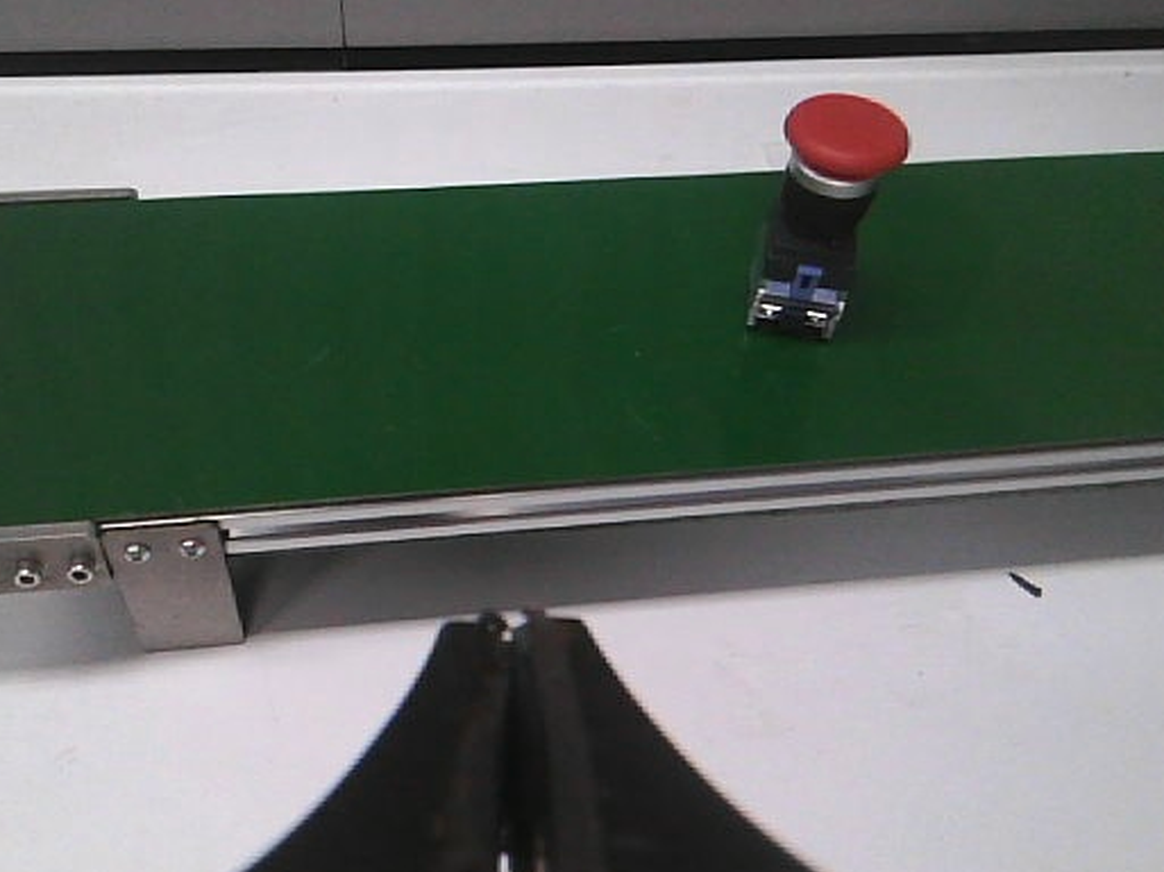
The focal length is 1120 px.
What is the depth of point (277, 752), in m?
0.358
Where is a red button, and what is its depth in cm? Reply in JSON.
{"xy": [849, 137], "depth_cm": 34.7}
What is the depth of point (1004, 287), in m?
0.414
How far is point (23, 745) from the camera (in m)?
0.355
